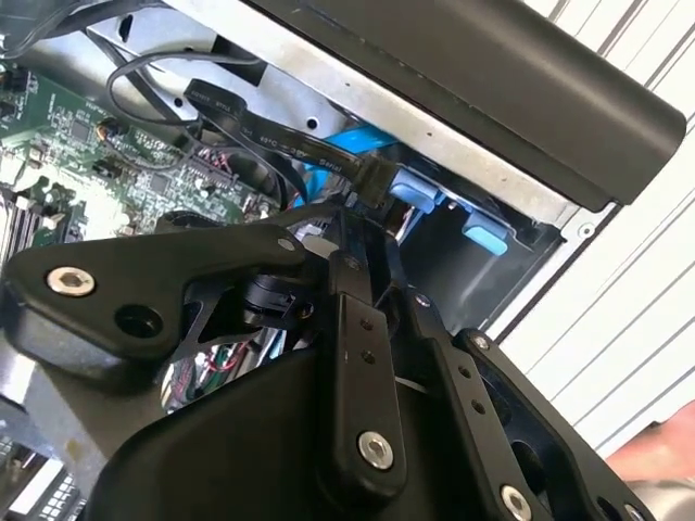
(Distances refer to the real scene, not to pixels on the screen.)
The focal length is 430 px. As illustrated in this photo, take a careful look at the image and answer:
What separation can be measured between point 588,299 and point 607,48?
0.180 m

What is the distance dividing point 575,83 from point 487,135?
0.029m

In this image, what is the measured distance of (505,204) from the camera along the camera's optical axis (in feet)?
0.497

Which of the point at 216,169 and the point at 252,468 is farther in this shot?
the point at 216,169

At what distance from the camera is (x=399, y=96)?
0.413 ft

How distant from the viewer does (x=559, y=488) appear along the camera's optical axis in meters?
0.086

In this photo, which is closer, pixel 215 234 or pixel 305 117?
pixel 215 234

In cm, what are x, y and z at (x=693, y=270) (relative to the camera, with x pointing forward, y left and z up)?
(31.6, -25.8, -0.9)

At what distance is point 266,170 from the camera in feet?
0.975

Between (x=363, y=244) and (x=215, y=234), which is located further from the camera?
(x=363, y=244)

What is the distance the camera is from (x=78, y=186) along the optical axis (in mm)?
305

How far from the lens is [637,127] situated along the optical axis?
0.128 meters

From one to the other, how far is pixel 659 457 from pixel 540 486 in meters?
0.542

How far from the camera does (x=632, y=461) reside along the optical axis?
1.622 feet

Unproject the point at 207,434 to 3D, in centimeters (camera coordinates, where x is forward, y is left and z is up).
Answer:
(6.4, 2.0, -2.6)

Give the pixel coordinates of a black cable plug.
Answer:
(369, 179)

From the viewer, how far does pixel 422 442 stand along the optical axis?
8.0 cm

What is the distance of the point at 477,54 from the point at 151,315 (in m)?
0.108
